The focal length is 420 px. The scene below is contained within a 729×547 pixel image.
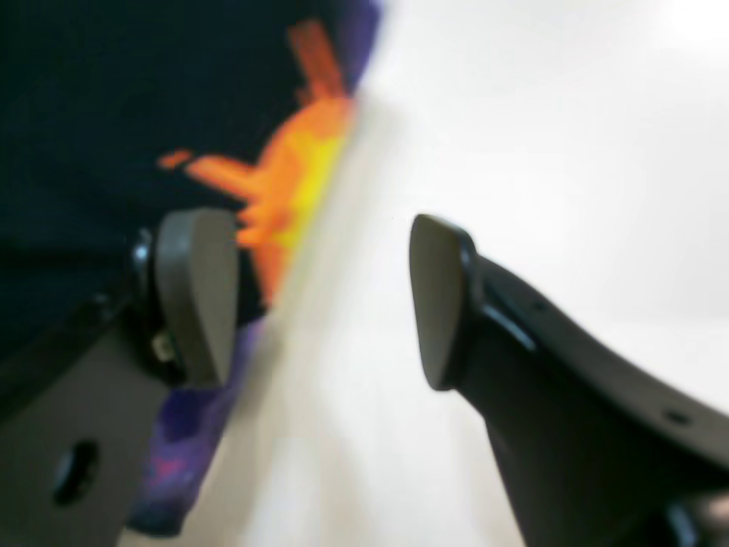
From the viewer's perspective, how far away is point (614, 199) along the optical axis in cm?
19.7

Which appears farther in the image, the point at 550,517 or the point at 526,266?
the point at 526,266

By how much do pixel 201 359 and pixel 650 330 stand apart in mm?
186

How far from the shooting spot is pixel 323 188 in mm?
185

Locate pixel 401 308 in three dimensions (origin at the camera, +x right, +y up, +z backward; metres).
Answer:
(0.015, -0.015, -0.180)

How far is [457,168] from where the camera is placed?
0.629ft

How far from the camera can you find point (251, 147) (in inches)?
6.80

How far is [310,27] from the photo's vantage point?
0.587 feet

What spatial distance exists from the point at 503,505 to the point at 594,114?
0.176 metres

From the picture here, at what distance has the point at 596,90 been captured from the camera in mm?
204

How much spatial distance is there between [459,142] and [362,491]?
0.509 ft

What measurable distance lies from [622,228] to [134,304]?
0.199m

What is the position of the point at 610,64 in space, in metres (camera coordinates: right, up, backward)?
(0.114, 0.098, -0.207)

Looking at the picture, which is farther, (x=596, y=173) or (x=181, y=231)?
(x=596, y=173)

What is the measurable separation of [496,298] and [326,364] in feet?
0.347

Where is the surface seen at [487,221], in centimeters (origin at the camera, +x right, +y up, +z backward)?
(5.3, 2.3, -18.9)

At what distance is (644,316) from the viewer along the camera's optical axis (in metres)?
0.189

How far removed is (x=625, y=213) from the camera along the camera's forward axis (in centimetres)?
19.7

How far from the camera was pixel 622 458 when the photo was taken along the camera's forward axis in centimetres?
5.7

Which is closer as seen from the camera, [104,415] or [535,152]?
[104,415]

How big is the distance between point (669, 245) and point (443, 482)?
0.466ft
